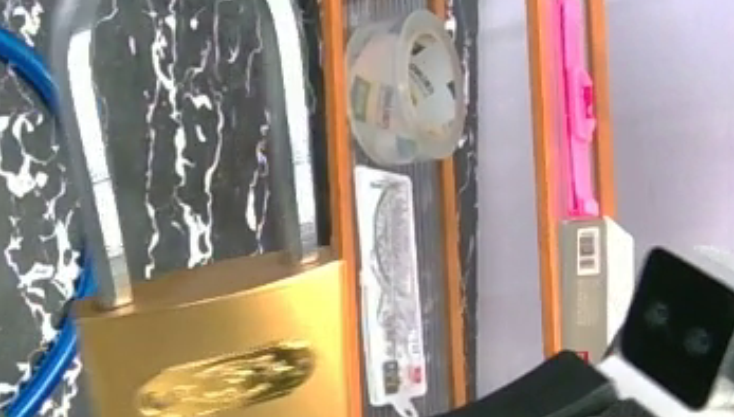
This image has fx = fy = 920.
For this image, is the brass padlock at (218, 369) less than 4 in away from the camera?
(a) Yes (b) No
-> (b) No
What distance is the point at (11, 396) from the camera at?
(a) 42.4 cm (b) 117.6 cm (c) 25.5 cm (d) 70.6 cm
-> (a) 42.4 cm
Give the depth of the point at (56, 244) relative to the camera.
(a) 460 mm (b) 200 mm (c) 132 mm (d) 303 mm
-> (a) 460 mm
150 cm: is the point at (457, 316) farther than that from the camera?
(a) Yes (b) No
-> (b) No
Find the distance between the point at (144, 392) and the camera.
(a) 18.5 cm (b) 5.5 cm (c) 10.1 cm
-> (a) 18.5 cm
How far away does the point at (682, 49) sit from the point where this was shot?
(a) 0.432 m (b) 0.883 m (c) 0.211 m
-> (b) 0.883 m
